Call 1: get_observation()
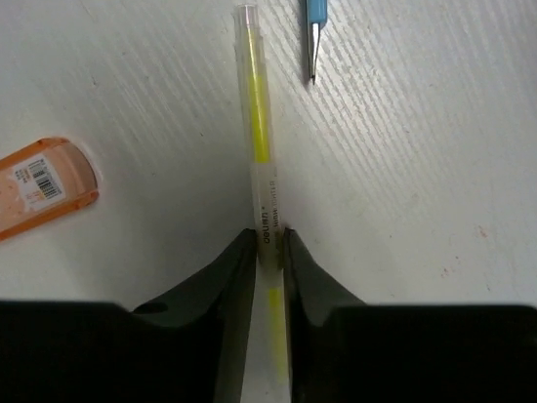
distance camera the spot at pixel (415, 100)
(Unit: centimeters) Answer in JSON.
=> {"answer_cm": 13.7}
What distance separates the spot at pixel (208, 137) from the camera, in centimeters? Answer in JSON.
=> {"answer_cm": 14.0}
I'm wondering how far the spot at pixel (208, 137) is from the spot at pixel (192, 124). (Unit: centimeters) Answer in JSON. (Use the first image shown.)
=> {"answer_cm": 0.7}
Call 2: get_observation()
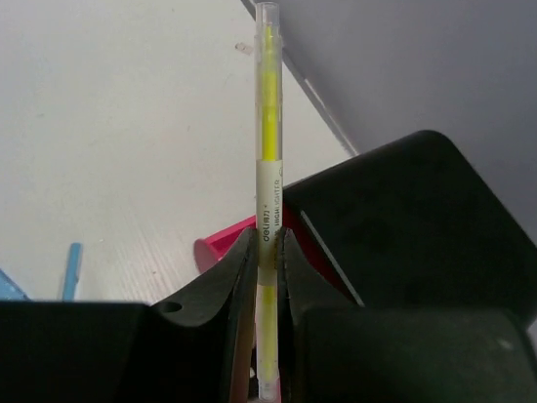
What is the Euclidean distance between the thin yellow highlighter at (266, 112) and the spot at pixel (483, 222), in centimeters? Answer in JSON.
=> {"answer_cm": 26.2}
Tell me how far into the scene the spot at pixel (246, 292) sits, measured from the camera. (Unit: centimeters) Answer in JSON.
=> {"answer_cm": 9.2}
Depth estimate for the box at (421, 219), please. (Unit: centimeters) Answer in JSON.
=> {"answer_cm": 29.1}
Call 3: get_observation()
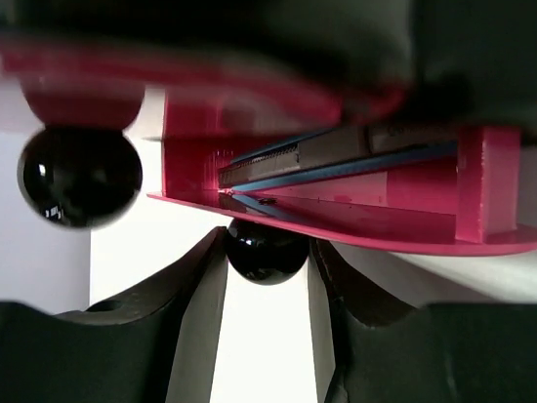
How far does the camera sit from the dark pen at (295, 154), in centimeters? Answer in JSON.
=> {"answer_cm": 13.5}
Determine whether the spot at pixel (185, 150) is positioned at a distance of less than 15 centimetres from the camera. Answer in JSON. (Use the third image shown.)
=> {"answer": false}
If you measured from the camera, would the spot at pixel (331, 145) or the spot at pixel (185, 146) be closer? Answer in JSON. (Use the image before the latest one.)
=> {"answer": "spot at pixel (185, 146)"}
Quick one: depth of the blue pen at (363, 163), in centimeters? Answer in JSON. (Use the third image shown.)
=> {"answer_cm": 10.6}
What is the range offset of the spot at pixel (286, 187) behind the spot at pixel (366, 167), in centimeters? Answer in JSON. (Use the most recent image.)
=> {"answer_cm": 4.0}
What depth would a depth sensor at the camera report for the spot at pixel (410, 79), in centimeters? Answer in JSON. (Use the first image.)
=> {"answer_cm": 13.5}
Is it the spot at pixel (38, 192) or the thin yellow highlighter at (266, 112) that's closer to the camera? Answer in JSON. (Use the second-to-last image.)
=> {"answer": "thin yellow highlighter at (266, 112)"}
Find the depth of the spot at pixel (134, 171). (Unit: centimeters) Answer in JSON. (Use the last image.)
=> {"answer_cm": 10.6}
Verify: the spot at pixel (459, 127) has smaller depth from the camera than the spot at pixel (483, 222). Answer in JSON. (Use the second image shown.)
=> {"answer": false}
